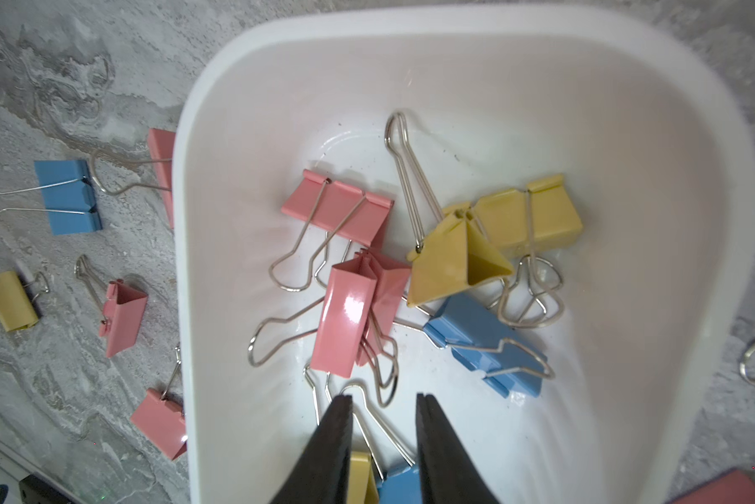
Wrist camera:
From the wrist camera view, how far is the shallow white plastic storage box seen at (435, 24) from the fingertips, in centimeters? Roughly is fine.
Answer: 11 centimeters
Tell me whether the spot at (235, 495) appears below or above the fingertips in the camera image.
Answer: below
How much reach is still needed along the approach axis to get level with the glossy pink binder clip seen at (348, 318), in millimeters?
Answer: 34 millimeters
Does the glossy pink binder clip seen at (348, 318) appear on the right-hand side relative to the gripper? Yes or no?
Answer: no
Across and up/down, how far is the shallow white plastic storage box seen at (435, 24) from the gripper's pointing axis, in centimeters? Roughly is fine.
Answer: 1 centimeter to the right, 10 centimeters up
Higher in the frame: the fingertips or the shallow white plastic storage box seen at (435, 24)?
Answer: the shallow white plastic storage box seen at (435, 24)
